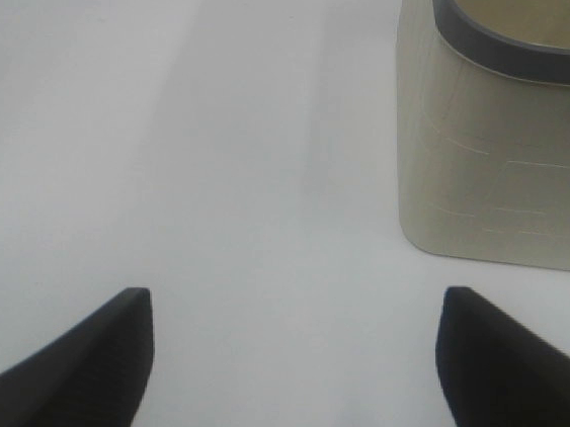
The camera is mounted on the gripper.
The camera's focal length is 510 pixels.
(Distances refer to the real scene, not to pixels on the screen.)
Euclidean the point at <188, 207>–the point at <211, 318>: 10.2 cm
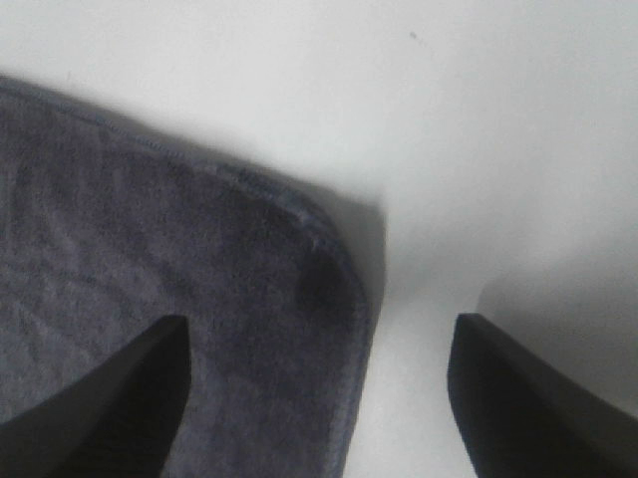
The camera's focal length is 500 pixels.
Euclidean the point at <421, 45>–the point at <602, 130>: 4.7 cm
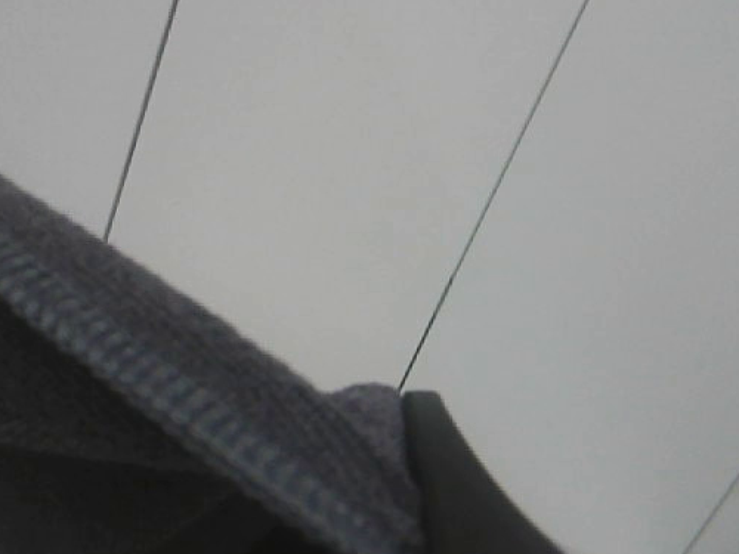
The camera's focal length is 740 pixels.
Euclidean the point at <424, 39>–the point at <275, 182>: 22.2 cm
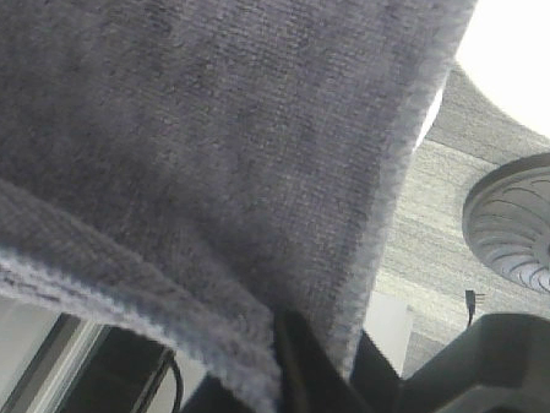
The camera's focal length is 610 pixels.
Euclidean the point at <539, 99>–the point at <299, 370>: 10.1 cm
